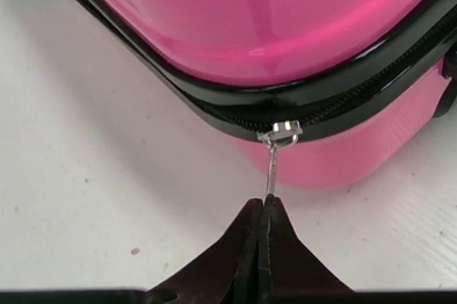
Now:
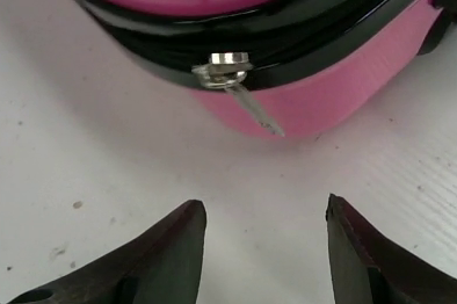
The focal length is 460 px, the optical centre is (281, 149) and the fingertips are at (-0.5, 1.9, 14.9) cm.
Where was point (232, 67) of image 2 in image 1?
[288, 133]
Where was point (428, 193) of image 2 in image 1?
[449, 237]
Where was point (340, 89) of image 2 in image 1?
[368, 145]
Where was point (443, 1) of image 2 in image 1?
[451, 72]
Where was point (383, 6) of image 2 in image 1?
[402, 76]
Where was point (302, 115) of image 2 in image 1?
[336, 167]
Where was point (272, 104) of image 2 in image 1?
[313, 155]
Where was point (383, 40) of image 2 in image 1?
[403, 103]
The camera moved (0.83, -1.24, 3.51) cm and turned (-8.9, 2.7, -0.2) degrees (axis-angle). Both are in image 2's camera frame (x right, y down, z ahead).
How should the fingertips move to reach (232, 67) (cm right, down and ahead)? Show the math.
Match in image 1: (288, 133)
Lens distortion: small
With the camera's turn undone = (288, 133) rotated by (8.9, -2.7, 0.2) degrees = (266, 60)
Parallax in x = 266 - 232 = 34 px
Pixels from centre = 266 - 281 = -15 px
Depth = (focal length * move right - pixels from centre * move ahead) / parallax = (460 * 0.83 - (-15) * 3.51) / 34 = (381.8 - (-52.65)) / 34 = 434.45 / 34 = 12.8 cm
Right of the camera = (x - centre x) * depth / focal length = (232 - 281) * 12.8 / 460 = -1.4 cm
Down from the camera = (y - centre y) * depth / focal length = (67 - 149) * 12.8 / 460 = -2.3 cm
Offset = (right, down, depth) - fingertips = (-1.4, -2.3, 12.8) - (-0.5, 1.9, 14.9) = (-0.9, -4.2, -2.1) cm
If I closed now, would that point be between the fingertips? no
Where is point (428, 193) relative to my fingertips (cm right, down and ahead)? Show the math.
Match in image 1: (449, 237)
Lens distortion: small
With the camera's turn undone = (449, 237) rotated by (8.9, -2.7, 0.2) degrees = (422, 164)
Parallax in y = 164 - 193 = -29 px
Pixels from centre = 164 - 149 = 15 px
Depth = (focal length * move down - pixels from centre * move ahead) / parallax = (460 * (-1.24) - 15 * 3.51) / (-29) = (-570.4 - 52.65) / (-29) = -623.05 / (-29) = 21.5 cm
Right of the camera = (x - centre x) * depth / focal length = (428 - 281) * 21.5 / 460 = 6.9 cm
Down from the camera = (y - centre y) * depth / focal length = (193 - 149) * 21.5 / 460 = 2.1 cm
Offset = (right, down, depth) - fingertips = (6.9, 2.1, 21.5) - (-0.5, 1.9, 14.9) = (7.4, 0.2, 6.6) cm
If I closed now, would that point be between the fingertips? no
